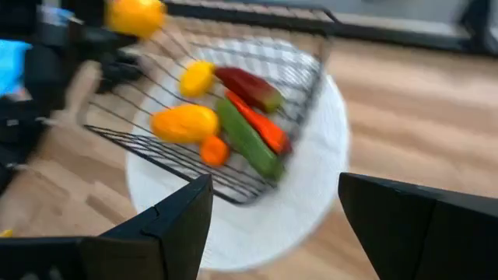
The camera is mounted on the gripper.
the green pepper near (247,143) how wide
3.7 centimeters
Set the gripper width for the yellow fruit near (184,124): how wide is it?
5.8 centimeters
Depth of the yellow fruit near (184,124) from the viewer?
36.2 centimeters
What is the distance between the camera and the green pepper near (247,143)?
34.1 centimeters
